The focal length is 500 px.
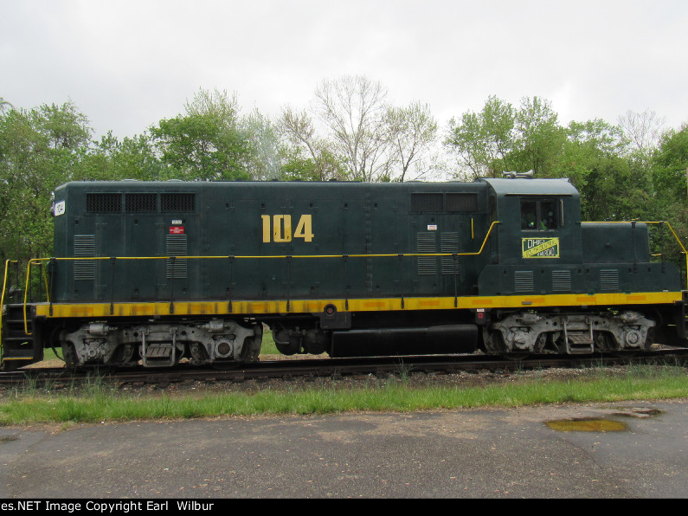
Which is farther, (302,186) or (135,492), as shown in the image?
(302,186)

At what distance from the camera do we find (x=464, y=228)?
9.96 m

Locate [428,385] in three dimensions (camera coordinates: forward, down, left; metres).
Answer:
(8.15, 2.08, -1.38)

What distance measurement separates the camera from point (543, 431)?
527 centimetres

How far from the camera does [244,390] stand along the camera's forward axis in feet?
26.8

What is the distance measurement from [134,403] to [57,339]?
140 inches

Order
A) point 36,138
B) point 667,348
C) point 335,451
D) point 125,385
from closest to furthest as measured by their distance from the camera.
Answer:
point 335,451 < point 125,385 < point 667,348 < point 36,138

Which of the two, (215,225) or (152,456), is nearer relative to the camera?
(152,456)

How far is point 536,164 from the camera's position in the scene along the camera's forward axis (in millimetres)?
28639

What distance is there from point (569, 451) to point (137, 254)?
780cm

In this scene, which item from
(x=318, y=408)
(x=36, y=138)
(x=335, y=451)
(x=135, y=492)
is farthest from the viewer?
(x=36, y=138)

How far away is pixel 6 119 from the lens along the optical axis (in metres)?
34.0

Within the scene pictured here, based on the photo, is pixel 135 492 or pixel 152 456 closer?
pixel 135 492

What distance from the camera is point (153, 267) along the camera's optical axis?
9312 millimetres

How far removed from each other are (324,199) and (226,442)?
18.2 feet

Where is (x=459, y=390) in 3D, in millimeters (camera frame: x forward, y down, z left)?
(7408, 1956, -1720)

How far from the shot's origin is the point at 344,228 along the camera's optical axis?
974 centimetres

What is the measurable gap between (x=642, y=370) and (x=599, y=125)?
51169 mm

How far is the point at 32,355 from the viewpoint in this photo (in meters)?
8.59

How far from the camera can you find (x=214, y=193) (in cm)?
952

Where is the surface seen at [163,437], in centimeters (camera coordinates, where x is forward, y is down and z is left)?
(546, 195, 195)

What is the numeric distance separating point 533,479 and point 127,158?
36119 mm

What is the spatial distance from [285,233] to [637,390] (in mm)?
6305
